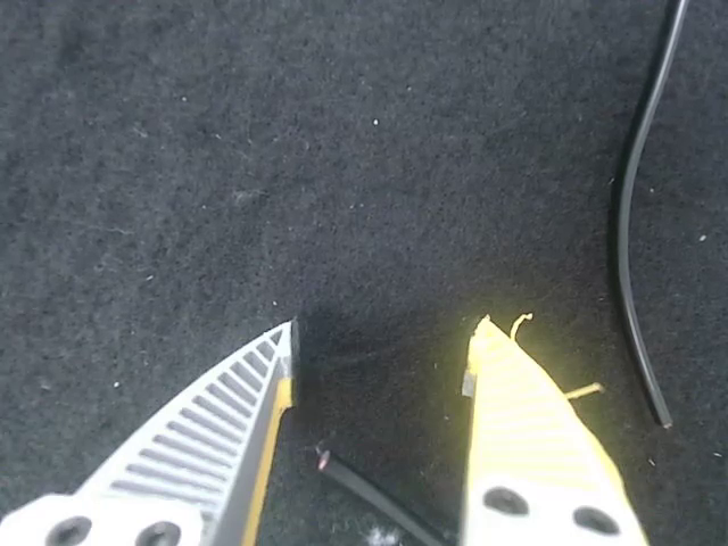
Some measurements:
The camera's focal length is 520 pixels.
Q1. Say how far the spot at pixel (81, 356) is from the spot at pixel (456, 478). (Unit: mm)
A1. roughly 97 millimetres

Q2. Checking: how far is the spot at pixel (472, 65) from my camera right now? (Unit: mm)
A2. roughly 128 millimetres

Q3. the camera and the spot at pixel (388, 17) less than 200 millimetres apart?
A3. yes

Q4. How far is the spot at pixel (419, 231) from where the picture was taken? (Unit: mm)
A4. roughly 129 millimetres

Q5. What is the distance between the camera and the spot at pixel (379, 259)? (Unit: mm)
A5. roughly 128 millimetres

